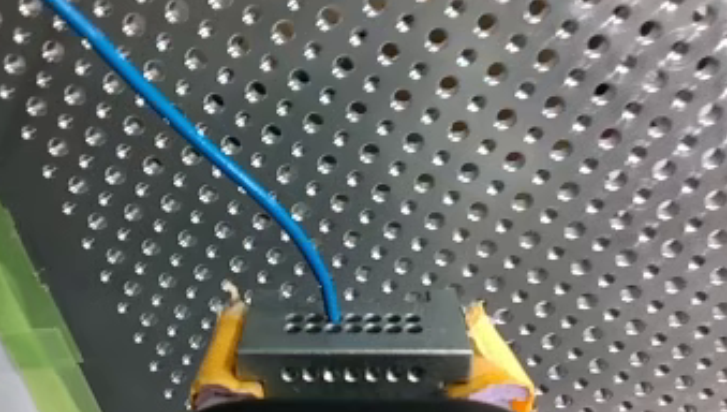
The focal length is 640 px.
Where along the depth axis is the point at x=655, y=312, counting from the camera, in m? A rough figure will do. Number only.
0.32
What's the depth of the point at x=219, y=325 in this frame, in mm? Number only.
127
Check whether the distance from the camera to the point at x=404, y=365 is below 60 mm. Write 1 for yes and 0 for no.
0
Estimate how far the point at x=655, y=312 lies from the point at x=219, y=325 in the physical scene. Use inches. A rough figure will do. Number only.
10
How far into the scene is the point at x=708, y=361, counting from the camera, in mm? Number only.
330
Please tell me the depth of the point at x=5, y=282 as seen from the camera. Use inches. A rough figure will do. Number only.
13
